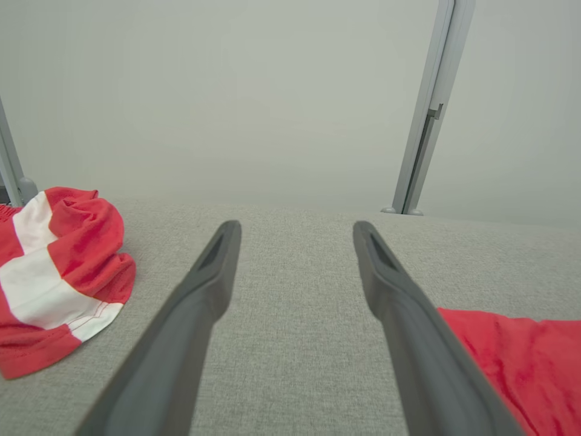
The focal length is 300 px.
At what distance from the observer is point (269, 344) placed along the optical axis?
228mm

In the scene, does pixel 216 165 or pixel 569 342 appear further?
pixel 216 165

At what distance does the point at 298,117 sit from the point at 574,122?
630 millimetres

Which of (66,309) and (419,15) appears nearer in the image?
(66,309)

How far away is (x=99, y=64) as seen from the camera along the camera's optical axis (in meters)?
0.643

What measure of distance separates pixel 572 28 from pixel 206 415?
0.873 metres

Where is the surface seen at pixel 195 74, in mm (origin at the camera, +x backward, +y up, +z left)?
(-639, 311, 205)

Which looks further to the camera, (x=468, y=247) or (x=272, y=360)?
(x=468, y=247)

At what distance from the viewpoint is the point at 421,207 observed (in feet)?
2.451

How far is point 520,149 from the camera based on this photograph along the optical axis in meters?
0.654

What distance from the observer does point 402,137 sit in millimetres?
668

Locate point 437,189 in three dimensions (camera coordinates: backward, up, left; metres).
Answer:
(-0.722, 0.070, -0.370)

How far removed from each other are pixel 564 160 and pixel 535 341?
704mm

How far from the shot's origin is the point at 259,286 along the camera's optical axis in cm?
28.3

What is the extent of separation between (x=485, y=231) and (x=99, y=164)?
85.1 cm

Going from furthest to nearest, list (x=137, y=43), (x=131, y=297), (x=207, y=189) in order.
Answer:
1. (x=207, y=189)
2. (x=137, y=43)
3. (x=131, y=297)

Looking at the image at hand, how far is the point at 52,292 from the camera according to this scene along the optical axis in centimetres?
22.4

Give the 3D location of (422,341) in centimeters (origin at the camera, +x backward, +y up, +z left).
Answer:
(-6.2, -2.6, -2.8)

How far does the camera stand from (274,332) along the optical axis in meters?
0.237

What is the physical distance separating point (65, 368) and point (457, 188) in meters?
0.787

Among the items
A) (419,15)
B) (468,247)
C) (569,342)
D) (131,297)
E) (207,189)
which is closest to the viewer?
(569,342)

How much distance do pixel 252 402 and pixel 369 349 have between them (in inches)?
3.67

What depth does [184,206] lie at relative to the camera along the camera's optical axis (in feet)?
1.470
